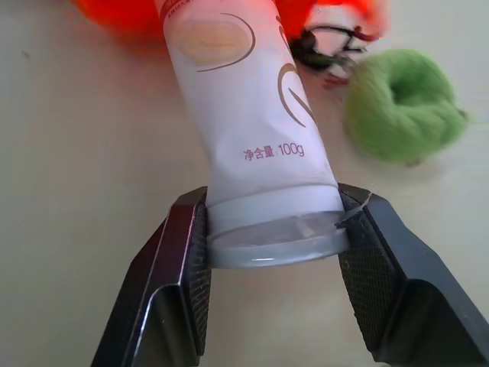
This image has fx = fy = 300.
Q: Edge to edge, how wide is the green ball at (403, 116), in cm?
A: 5.0 cm
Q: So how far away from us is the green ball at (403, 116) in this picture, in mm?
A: 127 mm
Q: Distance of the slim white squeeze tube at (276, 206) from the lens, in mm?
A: 75 mm
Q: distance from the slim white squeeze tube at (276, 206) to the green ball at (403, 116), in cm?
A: 8.7 cm
